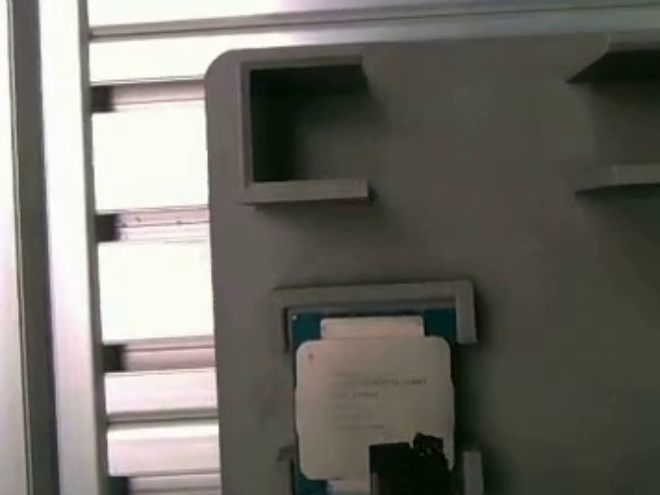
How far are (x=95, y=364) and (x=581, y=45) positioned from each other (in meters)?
0.176

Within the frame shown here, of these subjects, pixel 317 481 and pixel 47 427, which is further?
pixel 47 427

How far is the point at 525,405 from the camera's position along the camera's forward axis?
21.8 centimetres

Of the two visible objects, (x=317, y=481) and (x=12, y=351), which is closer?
(x=317, y=481)

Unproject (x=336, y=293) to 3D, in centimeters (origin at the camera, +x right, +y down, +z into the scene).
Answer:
(0.2, 1.3, 21.0)

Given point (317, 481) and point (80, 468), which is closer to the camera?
point (317, 481)

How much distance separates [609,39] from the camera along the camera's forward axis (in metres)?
0.176

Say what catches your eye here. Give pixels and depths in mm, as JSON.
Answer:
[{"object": "cpu", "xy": [369, 401], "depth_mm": 205}]

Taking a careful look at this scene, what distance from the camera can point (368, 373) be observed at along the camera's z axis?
0.672 ft

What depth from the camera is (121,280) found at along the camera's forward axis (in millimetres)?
230

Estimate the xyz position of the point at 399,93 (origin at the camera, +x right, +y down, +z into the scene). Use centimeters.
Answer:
(2.1, -4.6, 21.7)

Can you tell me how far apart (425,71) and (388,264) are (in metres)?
0.058

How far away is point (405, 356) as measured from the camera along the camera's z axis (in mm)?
204

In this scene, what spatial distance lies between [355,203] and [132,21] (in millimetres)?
90

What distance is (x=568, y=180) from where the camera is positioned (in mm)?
214

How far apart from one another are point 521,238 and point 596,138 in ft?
0.122

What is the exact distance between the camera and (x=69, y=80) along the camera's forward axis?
228 mm

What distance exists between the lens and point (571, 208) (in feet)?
0.704
